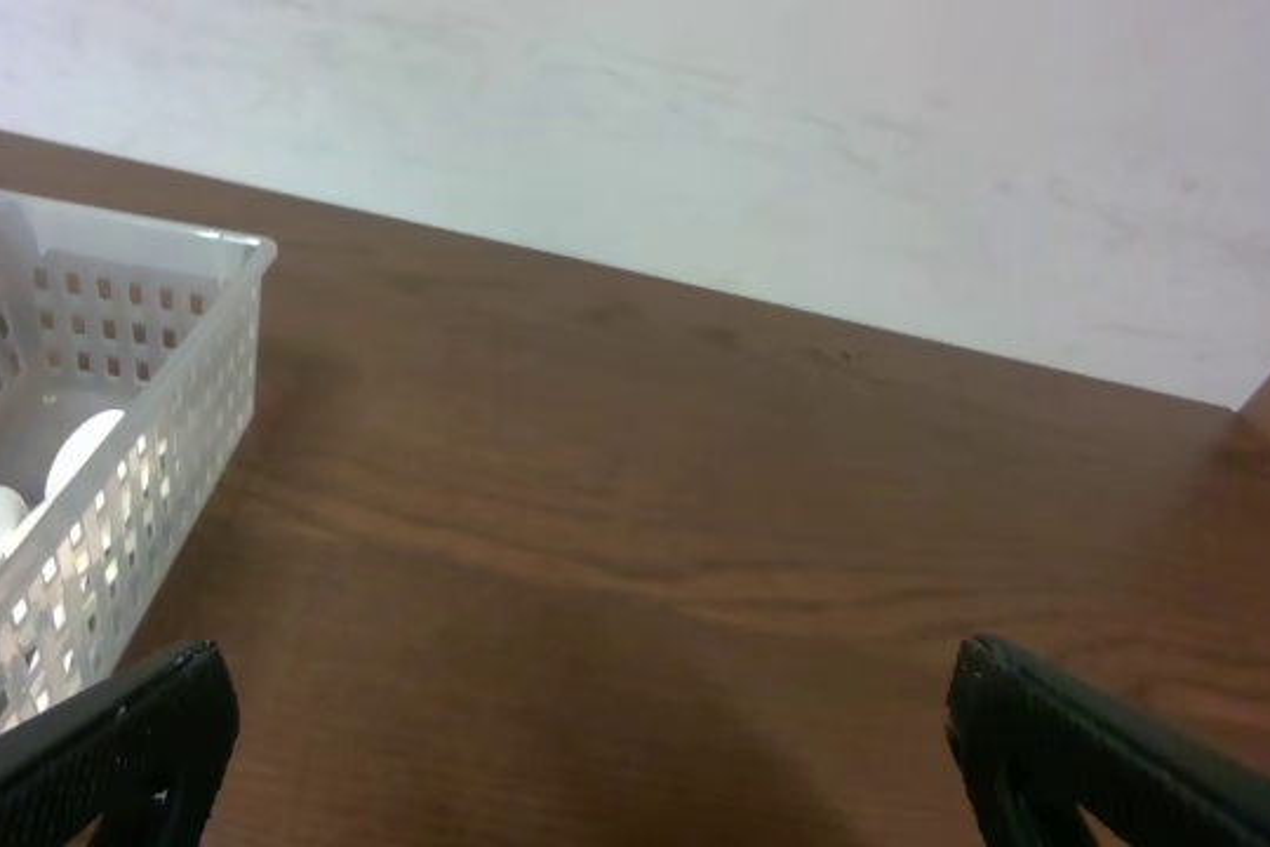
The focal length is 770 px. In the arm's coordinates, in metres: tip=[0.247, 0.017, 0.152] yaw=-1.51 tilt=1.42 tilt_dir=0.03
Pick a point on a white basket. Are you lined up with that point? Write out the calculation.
White basket: pixel (48, 314)
Spot straight below the gripper: below the image
Error right in the image ≈ -0.223 m
Error up in the image ≈ 0.248 m
Image right, in the arm's axes = (cos(yaw), sin(yaw)) = (cos(-1.51), sin(-1.51)) = (0.061, -0.998)
Image up, in the arm's axes = (-sin(yaw), cos(yaw)) = (0.998, 0.061)
Move = error right × image right + error up × image up = -0.223 × (0.061, -0.998) + 0.248 × (0.998, 0.061) = (0.234, 0.238) m
Target = tip + move = (0.247, 0.017) + (0.234, 0.238) = (0.481, 0.255) m
Length of the move = √(0.234² + 0.238²) = 0.334 m
Lined up (within 0.02 m)? 0.334 ≥ 0.02, so no
